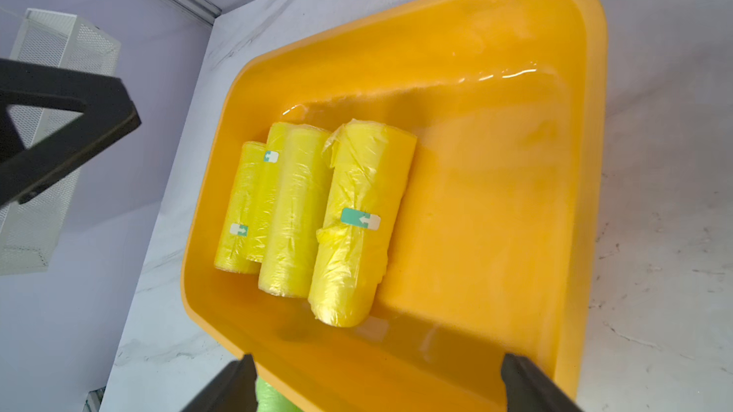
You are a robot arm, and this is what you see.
if the fingers only open to 3 centimetres, is the yellow roll near column 371, row 150 too wide for them?
Yes.
To drag the yellow roll near column 371, row 150 across to the sticker near column 355, row 217, does it go up or down in the image?
Down.
